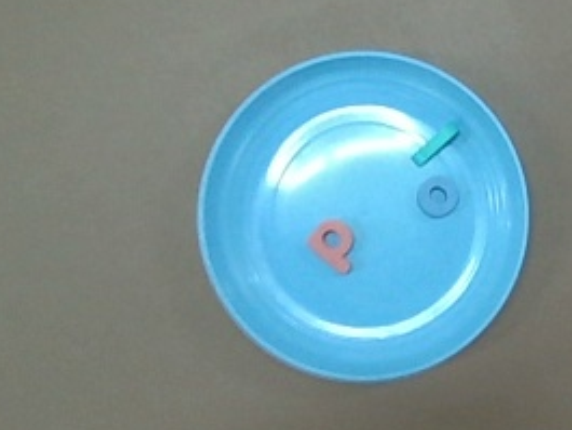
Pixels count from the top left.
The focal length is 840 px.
1. How far off is point x=186, y=195 from point x=154, y=160 (centimeters)?
About 2.9 centimetres.
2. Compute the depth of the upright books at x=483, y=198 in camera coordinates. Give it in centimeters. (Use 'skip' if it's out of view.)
skip
3. Say the depth of point x=484, y=336. Give it in centimeters.
About 51.5 centimetres.
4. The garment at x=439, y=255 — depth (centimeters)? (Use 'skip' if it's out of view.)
skip
5. What's the straight distance from the blue plate at x=253, y=284 over to point x=536, y=426 (centimeters)? (Use 'skip' if it's out of view.)
About 19.9 centimetres.
